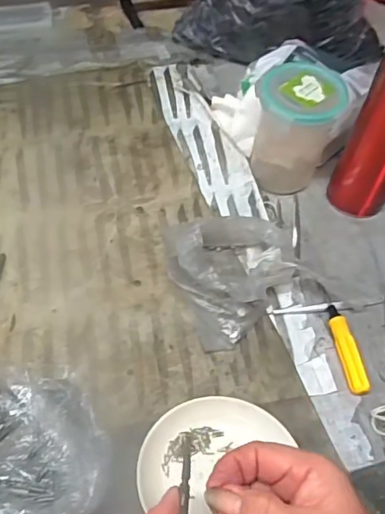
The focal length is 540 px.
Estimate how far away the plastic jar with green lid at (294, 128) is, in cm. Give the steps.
Edge pixels: (295, 61), (295, 194)
Physical span: about 12.9 cm
Apparent span = 194 - 61 = 133 px
Depth = focal length * physical span / apparent span = 540 * 12.9 / 133 = 52.4 cm
